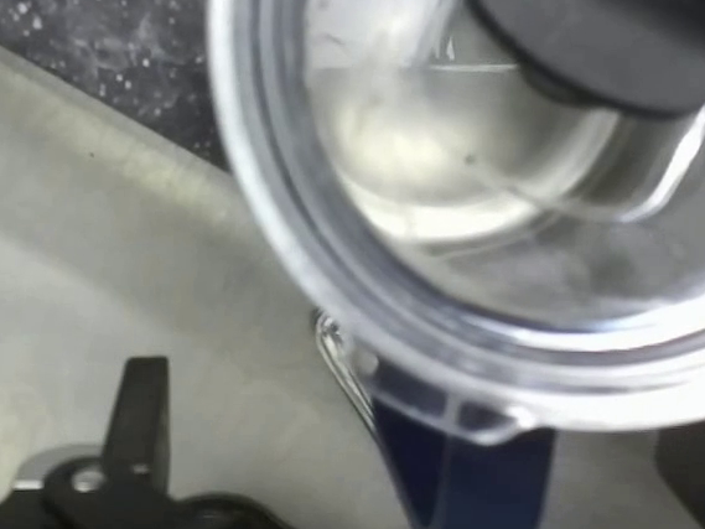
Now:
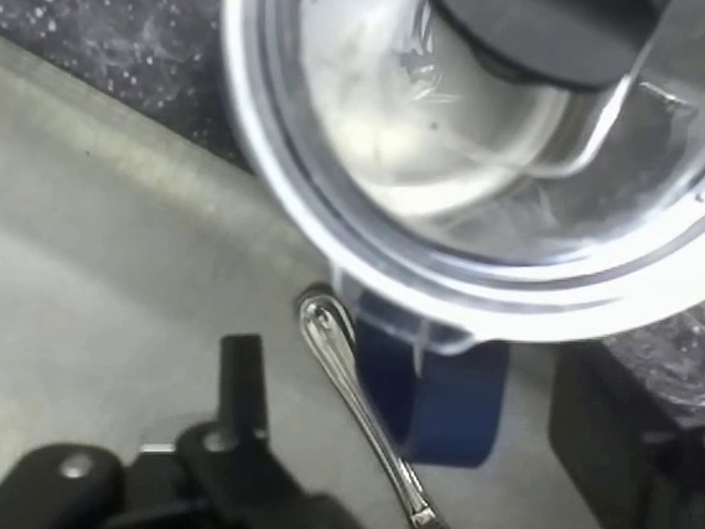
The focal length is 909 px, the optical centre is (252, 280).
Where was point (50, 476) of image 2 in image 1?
on the gripper
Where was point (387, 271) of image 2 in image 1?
[408, 340]
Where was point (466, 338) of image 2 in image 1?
[507, 425]
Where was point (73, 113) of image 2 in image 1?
[75, 111]
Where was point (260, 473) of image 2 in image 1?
on the gripper
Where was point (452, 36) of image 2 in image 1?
[494, 48]
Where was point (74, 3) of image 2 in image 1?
out of view
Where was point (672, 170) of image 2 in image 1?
out of view
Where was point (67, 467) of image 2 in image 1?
on the gripper
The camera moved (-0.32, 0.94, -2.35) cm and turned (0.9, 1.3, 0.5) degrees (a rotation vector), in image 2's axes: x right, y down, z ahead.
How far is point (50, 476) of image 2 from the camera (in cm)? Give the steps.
In image 1: it moves with the camera, so can't triangulate
Depth by eye ≈ 11.3 cm
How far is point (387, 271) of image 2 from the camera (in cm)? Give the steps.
In image 1: (408, 340)
Lens distortion: small
With the camera's turn undone = (408, 340) rotated by (-0.9, -1.3, -0.5) degrees = (388, 353)
Parallax in y = 353 - 271 = 82 px
Pixels from centre = 353 - 280 = 73 px
Depth = (focal length × move down - pixels from centre × move ahead) / parallax = (909 × 0.94 - 73 × (-2.35)) / 82 = (854.46 - (-171.55)) / 82 = 1026.01 / 82 = 12.5 cm
